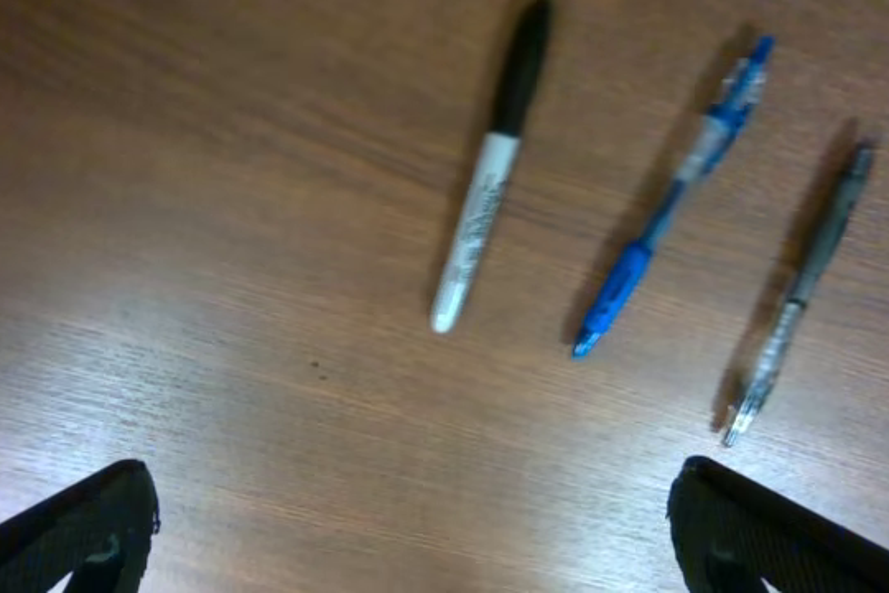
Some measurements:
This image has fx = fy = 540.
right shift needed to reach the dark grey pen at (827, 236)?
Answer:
Yes
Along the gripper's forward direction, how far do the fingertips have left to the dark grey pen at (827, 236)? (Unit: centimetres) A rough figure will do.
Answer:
About 14 cm
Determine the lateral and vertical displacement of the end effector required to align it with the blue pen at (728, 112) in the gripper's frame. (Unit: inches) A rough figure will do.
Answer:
Right 5 in and up 2 in
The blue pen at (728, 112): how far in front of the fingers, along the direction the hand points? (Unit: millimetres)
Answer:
About 142 mm
